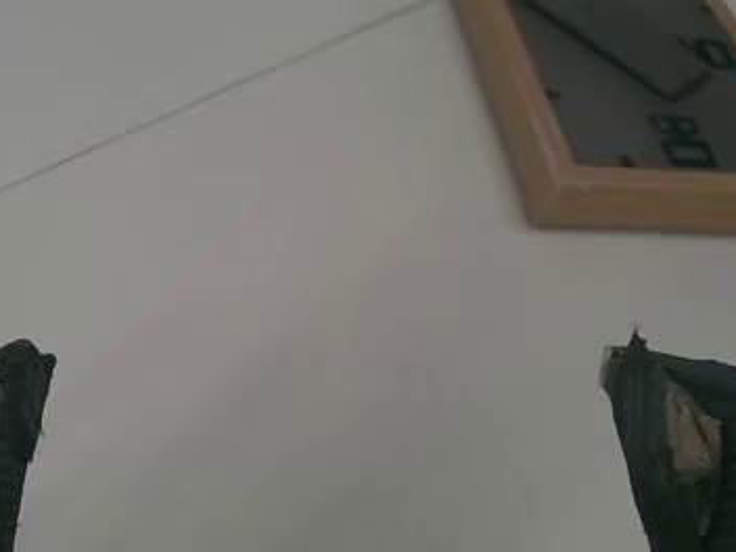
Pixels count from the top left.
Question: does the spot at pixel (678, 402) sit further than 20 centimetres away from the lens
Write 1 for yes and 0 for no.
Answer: 0

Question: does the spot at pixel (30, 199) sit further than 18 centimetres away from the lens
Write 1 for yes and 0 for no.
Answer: 1

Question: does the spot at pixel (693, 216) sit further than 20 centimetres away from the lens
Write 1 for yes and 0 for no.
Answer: 1

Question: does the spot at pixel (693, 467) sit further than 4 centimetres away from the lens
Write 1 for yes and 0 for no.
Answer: 1

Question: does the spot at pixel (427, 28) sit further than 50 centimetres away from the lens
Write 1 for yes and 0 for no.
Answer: 0

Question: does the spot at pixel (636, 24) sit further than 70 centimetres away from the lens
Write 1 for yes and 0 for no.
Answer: 0

